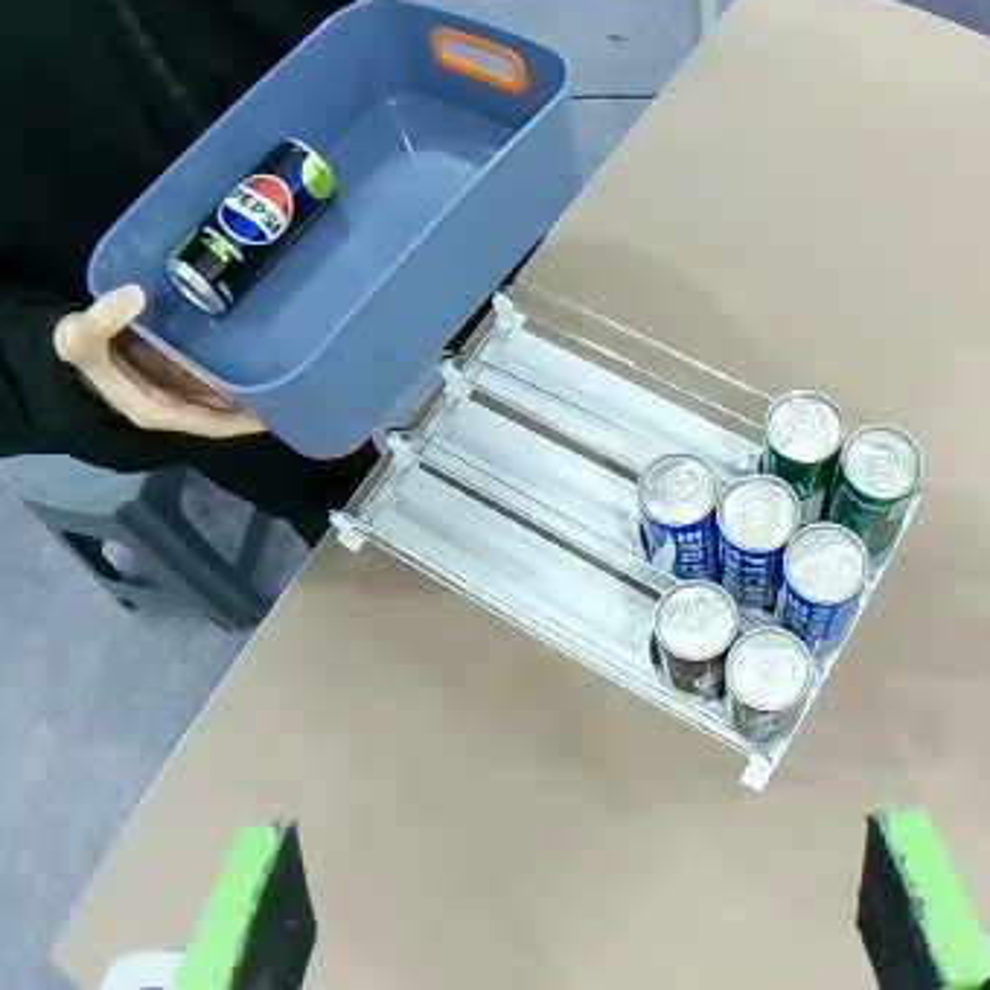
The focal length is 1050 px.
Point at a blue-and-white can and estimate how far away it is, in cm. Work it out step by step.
Pixel: (825, 566)
Opposite edges: (788, 585), (863, 590)
Apparent size = √((863 - 788)² + (590 - 585)²) = 75 px
Real size ≈ 4.7 cm
Depth = focal length · real size / apparent size = 1050 · 4.7 / 75 = 65.8 cm
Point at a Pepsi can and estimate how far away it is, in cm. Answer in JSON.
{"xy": [761, 513], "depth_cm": 63.3}
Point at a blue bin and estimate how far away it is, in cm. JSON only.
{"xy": [438, 115], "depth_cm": 69.7}
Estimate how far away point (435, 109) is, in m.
0.696
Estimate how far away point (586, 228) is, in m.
0.905
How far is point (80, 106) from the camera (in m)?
0.591
